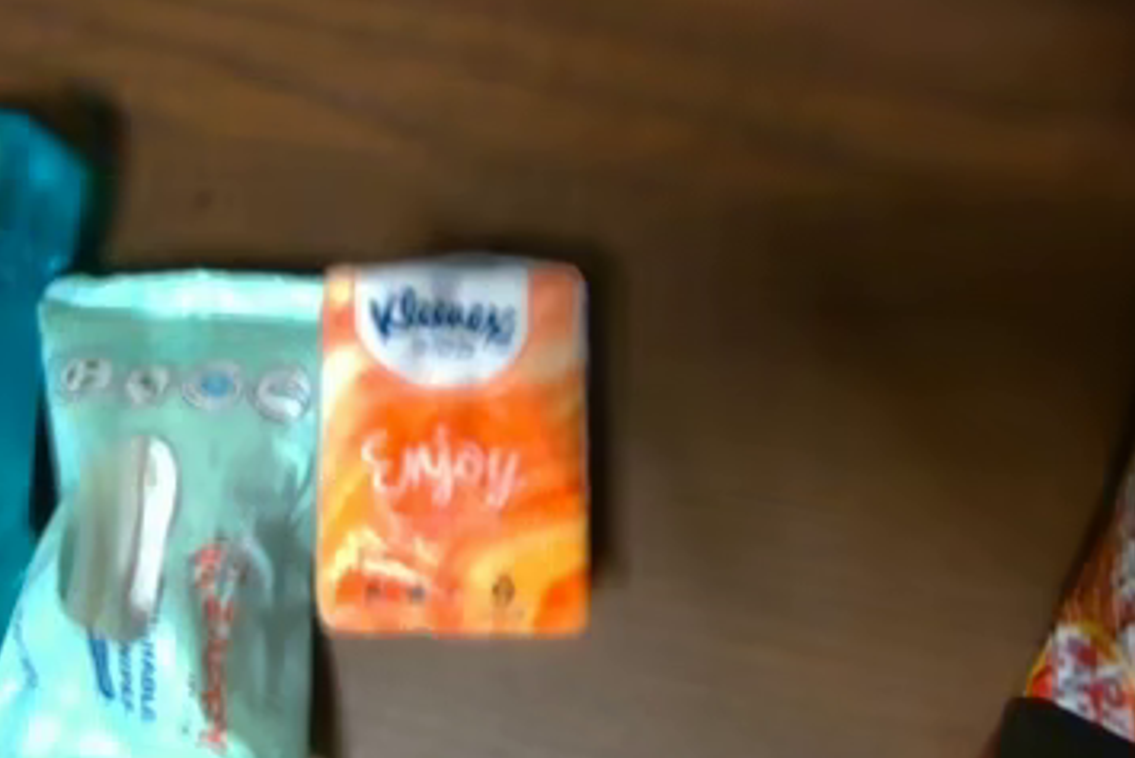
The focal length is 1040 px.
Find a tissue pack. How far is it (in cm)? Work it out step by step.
Pixel: (455, 449)
Edge pixels: (454, 257), (454, 634)
Apparent size = 634 - 257 = 377 px
True size ≈ 7.6 cm
Distance = focal length · true size / apparent size = 1040 · 7.6 / 377 = 21.0 cm
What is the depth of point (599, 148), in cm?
23.6
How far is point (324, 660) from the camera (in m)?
0.240
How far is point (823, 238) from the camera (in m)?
0.222
